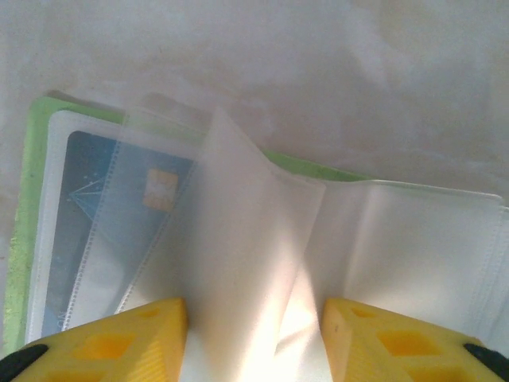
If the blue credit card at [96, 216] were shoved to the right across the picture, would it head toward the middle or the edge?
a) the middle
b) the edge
a

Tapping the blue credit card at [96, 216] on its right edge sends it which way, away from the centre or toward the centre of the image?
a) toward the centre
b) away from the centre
b

